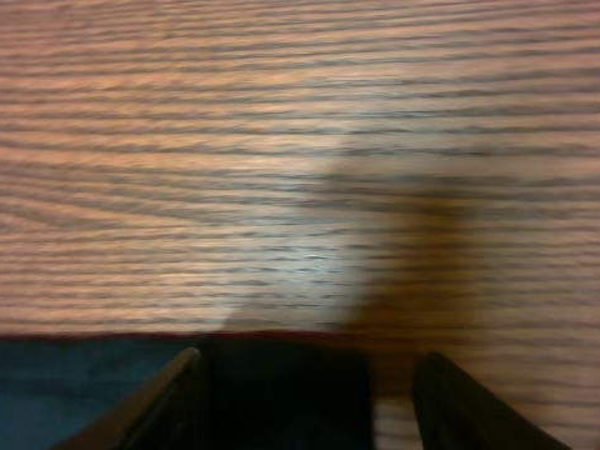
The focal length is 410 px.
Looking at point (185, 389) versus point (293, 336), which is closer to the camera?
point (185, 389)

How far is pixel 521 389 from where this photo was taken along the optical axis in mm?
96

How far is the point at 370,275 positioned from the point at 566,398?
0.054 metres

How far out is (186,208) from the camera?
0.361 feet

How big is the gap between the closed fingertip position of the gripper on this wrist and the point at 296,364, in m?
0.010

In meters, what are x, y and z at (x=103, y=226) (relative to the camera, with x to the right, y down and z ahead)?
(-0.055, 0.001, 0.115)

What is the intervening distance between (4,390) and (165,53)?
108 mm

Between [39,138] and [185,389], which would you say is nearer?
[185,389]

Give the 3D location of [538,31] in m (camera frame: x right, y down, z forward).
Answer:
(0.057, -0.046, 0.094)

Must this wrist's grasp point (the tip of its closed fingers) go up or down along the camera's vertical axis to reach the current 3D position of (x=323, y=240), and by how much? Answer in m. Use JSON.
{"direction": "up", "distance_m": 0.030}

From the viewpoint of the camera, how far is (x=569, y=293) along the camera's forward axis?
0.093 metres

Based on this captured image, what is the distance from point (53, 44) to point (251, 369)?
0.351 ft

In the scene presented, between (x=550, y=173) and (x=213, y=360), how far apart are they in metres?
0.097

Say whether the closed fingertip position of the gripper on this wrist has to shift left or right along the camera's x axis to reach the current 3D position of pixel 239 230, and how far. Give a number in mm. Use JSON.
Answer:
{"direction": "left", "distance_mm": 18}

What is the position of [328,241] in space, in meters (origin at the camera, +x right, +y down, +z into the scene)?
(0.007, 0.004, 0.103)

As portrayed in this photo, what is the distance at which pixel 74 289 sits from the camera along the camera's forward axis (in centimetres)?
11.6

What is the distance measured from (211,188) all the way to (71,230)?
1.72 inches

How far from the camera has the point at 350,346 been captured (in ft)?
0.337

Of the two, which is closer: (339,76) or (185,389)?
(185,389)

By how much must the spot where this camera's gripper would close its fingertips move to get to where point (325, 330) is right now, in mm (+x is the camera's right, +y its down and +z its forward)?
(4, -7, 9)

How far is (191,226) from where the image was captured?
0.110 meters

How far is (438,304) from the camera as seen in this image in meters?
0.099

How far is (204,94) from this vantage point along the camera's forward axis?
109mm

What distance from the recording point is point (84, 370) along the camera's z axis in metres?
0.114

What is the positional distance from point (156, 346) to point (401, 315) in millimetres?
67
